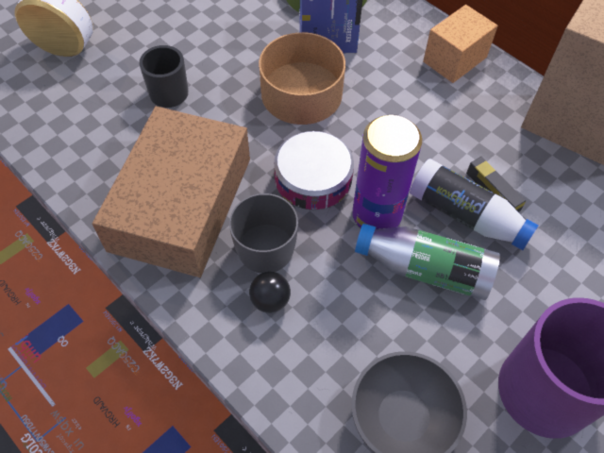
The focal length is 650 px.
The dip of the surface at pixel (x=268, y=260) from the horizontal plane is 87 deg.
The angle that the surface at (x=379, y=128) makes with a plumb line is 90 deg.
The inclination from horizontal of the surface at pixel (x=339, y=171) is 0 deg.
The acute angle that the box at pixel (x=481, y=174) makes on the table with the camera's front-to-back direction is 34 deg.
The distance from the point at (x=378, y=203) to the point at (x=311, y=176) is 86 millimeters.
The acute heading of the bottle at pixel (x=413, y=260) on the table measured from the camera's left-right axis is 19 deg.
